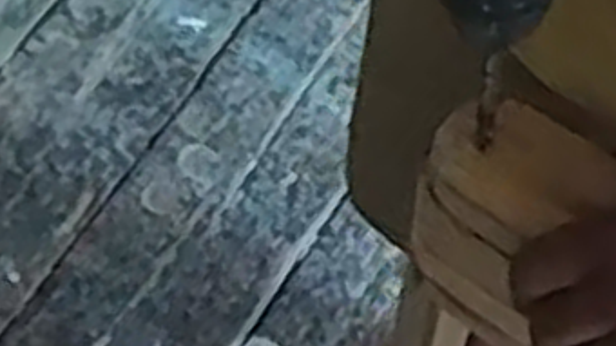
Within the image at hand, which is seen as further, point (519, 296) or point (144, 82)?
point (144, 82)

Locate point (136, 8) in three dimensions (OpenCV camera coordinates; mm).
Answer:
(-186, -179, 1448)

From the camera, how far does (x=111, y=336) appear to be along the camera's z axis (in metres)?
1.26

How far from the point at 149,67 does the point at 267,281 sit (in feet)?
0.92

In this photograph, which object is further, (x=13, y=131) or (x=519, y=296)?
(x=13, y=131)

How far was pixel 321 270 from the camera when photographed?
130.3 centimetres

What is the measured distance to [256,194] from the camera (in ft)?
4.39

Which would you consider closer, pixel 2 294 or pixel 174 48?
pixel 2 294

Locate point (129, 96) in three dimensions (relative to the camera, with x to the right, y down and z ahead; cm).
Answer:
(-18.8, -8.0, 139.7)

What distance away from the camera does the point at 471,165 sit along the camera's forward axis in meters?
0.51

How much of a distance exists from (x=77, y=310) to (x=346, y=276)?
0.26m

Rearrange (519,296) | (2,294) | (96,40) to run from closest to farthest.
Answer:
(519,296) < (2,294) < (96,40)

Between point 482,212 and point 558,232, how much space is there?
0.130ft

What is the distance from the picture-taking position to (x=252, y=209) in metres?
1.33

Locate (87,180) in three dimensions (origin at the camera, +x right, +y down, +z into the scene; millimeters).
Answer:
(-223, 7, 1345)

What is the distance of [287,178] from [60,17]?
0.31 meters

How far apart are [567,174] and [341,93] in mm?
908

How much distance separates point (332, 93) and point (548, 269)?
3.040 ft

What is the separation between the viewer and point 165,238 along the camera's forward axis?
4.305 ft

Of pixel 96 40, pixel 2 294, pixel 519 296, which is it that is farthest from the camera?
pixel 96 40

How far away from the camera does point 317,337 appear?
127.5 cm

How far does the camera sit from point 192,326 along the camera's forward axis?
1270 mm

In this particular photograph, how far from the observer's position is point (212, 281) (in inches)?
50.87
